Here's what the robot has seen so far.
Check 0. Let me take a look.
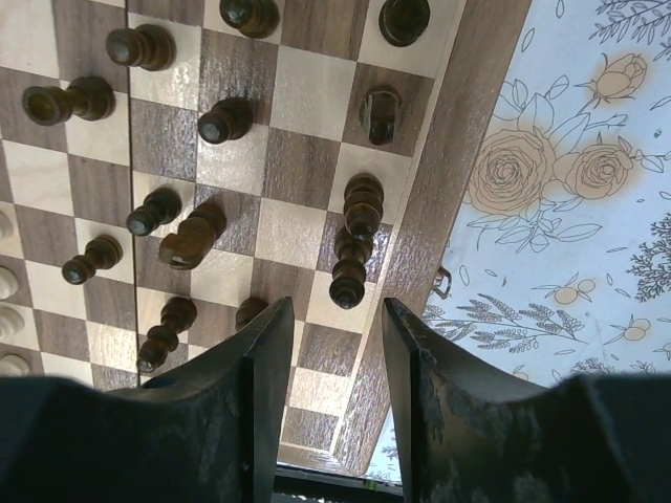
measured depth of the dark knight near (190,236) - 16.2 cm
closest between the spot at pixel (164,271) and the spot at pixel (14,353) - The spot at pixel (164,271)
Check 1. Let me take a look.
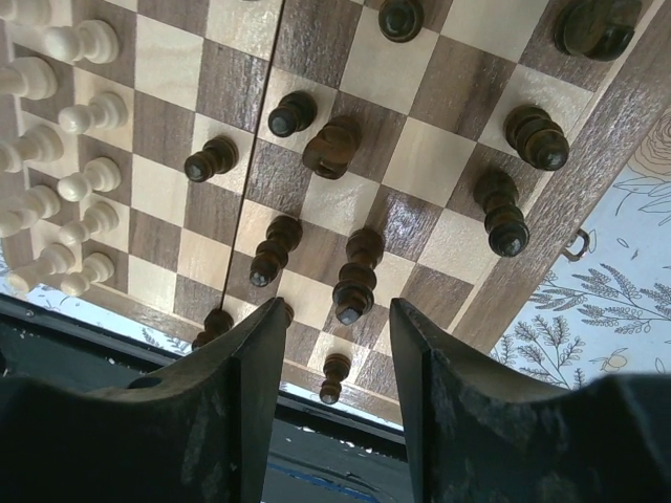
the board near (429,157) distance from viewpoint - 16.9 cm
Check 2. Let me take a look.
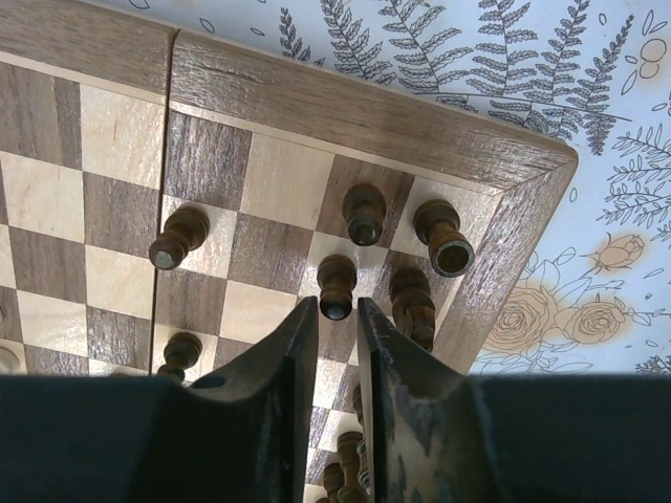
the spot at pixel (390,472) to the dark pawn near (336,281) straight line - 8.2 cm
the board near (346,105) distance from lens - 13.6 cm
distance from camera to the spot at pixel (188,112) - 13.8 cm
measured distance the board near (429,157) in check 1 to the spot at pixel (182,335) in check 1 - 18.2 cm
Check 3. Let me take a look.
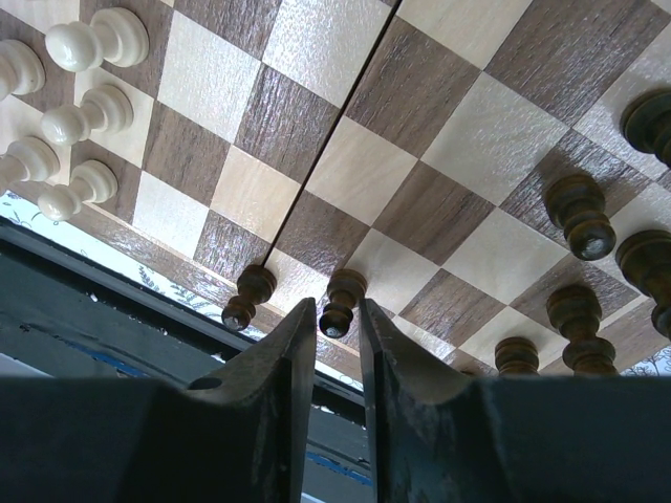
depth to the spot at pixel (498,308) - 15.6 cm
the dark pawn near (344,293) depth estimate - 15.7 cm
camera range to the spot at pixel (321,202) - 14.7 cm
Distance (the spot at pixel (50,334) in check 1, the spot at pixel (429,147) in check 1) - 33.0 cm
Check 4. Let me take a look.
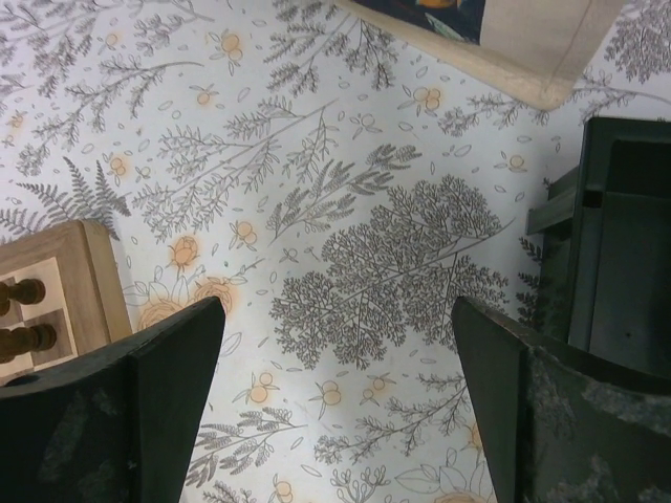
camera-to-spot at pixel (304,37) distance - 27.1 cm
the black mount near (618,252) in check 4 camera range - 23.2 cm
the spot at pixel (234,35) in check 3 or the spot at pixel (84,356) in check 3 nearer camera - The spot at pixel (234,35) in check 3
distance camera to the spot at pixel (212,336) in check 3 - 25.9 cm
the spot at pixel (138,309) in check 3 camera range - 25.9 cm
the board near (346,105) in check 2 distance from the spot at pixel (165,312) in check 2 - 11.5 cm
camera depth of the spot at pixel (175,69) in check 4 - 28.6 cm
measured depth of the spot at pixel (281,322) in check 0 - 12.1 cm
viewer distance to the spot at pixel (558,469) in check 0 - 3.6 cm
